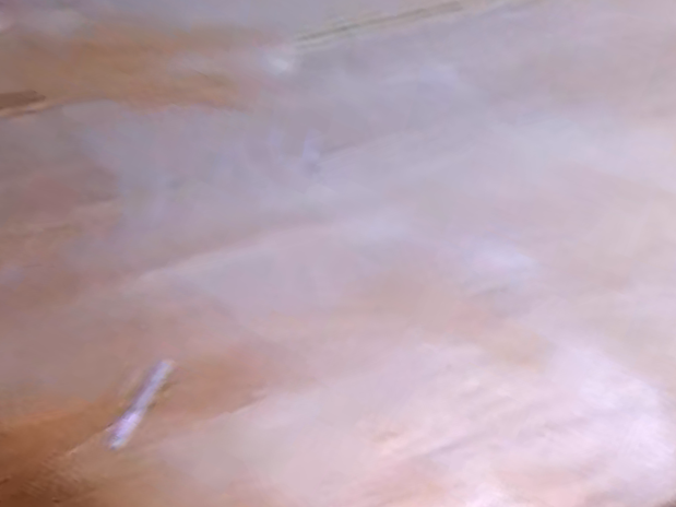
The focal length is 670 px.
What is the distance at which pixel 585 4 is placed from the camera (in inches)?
46.41

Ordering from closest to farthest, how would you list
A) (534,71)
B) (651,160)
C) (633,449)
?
1. (633,449)
2. (651,160)
3. (534,71)

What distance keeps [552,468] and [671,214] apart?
1.369ft

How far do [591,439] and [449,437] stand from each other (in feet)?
0.496

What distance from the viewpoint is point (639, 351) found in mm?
759

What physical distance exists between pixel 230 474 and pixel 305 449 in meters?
0.080

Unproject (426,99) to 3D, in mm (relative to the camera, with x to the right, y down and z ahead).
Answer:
(141, -243, 1063)

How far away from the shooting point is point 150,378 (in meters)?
0.743

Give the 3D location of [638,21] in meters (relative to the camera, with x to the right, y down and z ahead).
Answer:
(0.536, -0.415, 1.172)

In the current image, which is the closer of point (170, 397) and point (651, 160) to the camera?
point (170, 397)

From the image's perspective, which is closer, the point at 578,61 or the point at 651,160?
the point at 651,160

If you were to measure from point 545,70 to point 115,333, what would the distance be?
2.592 feet

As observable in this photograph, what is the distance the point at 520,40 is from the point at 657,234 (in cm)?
44.0

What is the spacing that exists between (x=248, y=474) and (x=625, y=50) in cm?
93.5

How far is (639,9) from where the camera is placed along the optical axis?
3.874ft

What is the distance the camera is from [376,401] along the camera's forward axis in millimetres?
740

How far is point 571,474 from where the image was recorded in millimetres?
682

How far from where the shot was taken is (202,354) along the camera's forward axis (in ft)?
2.506

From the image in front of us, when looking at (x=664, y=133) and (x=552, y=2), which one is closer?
(x=664, y=133)

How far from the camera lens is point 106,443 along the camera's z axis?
716mm

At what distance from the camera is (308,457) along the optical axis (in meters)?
0.712

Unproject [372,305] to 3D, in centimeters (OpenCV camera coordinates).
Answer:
(4.2, 6.2, 80.2)

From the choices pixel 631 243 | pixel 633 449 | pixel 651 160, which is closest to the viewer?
pixel 633 449
